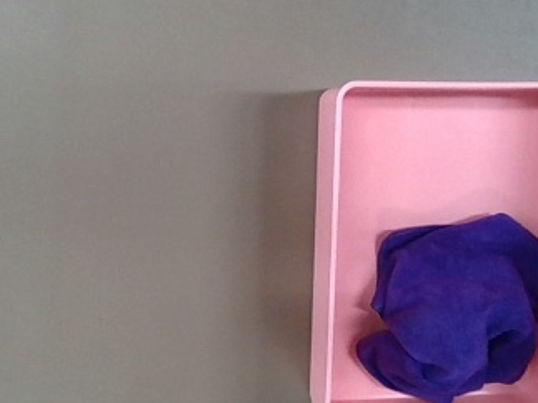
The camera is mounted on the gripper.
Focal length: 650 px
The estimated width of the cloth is 148 mm.
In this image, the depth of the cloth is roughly 572 mm.
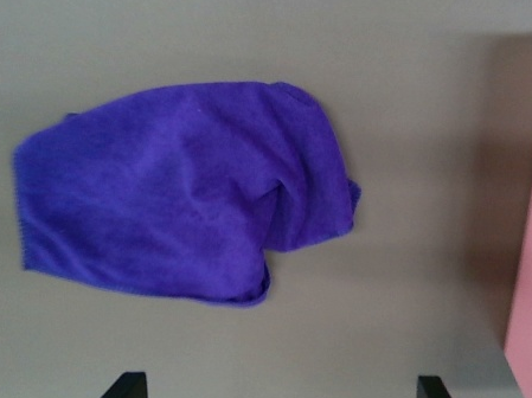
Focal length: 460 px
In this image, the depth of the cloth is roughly 373 mm.
